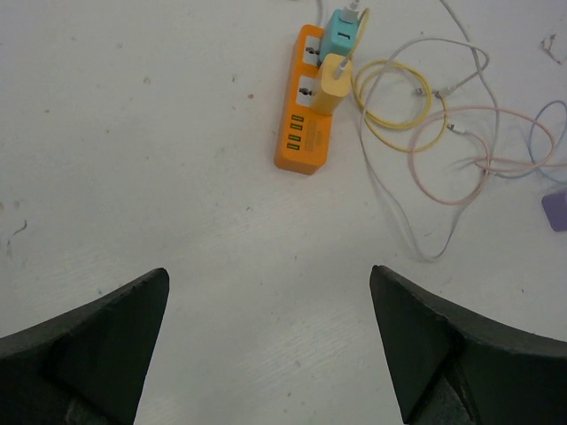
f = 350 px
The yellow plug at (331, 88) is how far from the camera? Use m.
~0.322 metres

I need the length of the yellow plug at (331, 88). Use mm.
~56 millimetres

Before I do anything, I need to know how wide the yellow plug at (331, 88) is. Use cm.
~3.2 centimetres

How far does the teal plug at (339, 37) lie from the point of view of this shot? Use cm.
~32.8 centimetres

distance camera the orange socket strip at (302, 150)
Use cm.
~34.9 centimetres

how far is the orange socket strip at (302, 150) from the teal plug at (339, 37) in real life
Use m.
~0.112 metres

